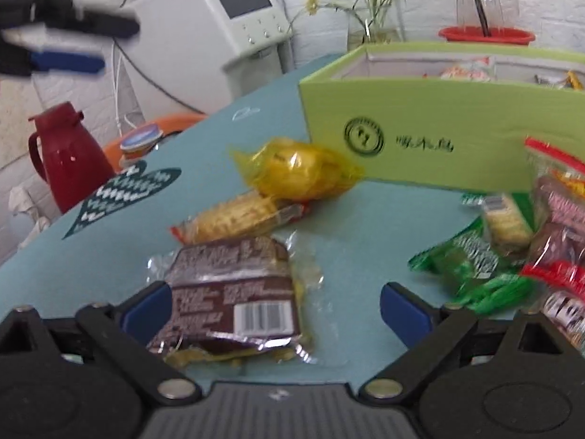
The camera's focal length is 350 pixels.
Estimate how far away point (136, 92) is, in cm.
95.9
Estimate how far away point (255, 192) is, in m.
0.284
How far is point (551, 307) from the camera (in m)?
0.124
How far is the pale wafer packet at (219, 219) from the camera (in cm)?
27.7
